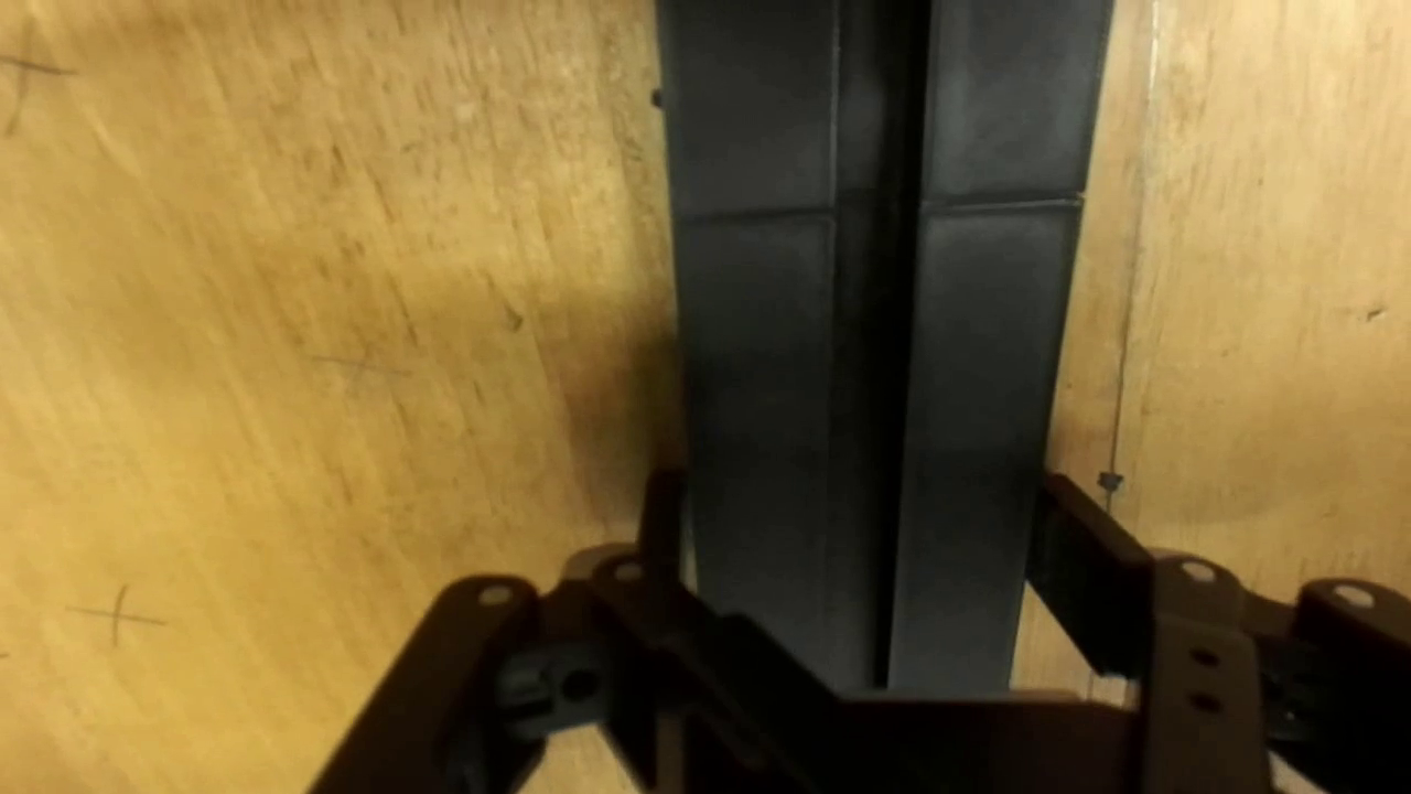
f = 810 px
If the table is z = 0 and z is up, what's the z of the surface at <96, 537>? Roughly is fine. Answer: approx. 0 cm
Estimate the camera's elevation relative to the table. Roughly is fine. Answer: approx. 14 cm
